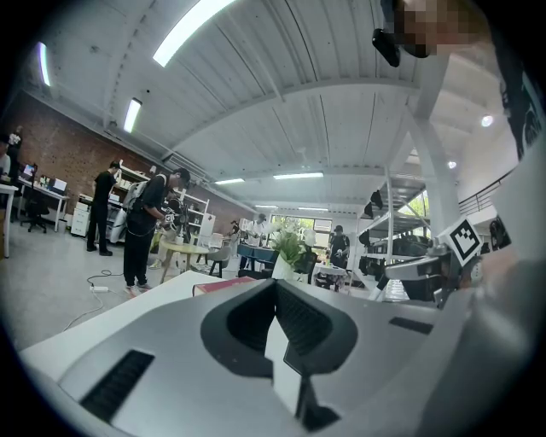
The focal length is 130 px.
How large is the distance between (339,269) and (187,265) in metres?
2.627

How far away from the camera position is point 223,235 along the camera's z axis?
4695 millimetres

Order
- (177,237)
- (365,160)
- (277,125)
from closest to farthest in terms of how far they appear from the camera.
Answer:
(177,237) → (277,125) → (365,160)

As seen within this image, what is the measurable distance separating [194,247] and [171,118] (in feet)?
8.617

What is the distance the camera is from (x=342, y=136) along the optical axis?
6.238 ft

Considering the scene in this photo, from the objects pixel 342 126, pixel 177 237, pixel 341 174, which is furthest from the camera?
pixel 341 174

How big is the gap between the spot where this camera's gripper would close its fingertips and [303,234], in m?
0.268

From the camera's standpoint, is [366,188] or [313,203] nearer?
[366,188]

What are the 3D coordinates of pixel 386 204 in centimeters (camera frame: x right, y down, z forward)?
(163.1, -20.1, 154.2)

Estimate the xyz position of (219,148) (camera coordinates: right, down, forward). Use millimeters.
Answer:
(-1341, -1689, 2788)

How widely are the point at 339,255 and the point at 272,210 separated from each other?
289.1 cm

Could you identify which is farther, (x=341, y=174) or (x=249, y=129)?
(x=341, y=174)

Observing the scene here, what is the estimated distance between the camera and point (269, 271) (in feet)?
4.325

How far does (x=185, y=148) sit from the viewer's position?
9.081 ft

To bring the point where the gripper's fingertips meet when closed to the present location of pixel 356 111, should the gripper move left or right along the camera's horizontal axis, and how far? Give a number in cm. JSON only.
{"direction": "right", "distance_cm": 116.1}

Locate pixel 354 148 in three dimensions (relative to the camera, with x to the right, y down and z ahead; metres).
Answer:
(1.539, -1.338, 2.085)

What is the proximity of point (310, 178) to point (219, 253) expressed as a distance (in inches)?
118.17

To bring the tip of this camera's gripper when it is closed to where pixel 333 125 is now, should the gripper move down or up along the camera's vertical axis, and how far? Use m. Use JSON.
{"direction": "up", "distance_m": 1.553}

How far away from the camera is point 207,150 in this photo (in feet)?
9.447

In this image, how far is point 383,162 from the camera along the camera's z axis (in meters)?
2.154

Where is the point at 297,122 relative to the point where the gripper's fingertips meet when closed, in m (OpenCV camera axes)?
(0.365, -1.635, 1.720)

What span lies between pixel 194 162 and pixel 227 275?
347.8 cm

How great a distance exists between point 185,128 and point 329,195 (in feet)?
14.850

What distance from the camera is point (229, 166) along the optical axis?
11.817 ft

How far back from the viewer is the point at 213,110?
1712 mm

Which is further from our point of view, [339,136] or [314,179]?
[314,179]

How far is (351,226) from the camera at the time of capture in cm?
419.7
